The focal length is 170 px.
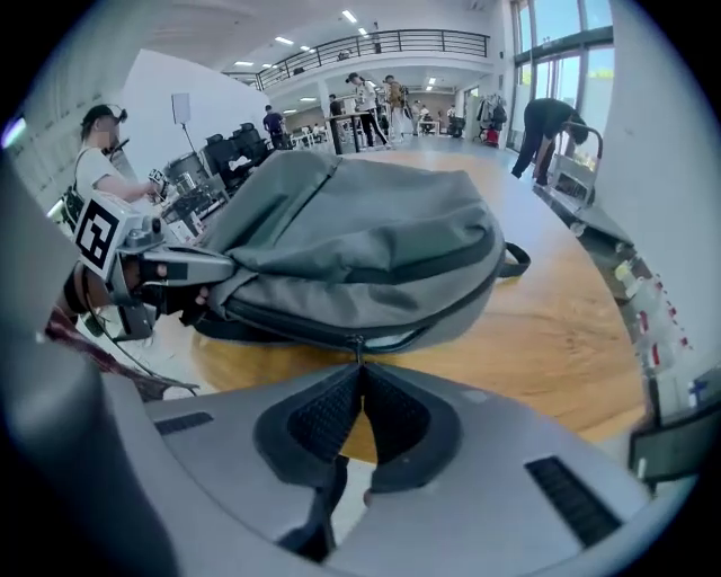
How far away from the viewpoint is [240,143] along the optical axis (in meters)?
2.10

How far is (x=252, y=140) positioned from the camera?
2183 millimetres

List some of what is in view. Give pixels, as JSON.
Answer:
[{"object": "hall", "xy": [371, 97]}]

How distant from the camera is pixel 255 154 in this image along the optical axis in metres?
2.25
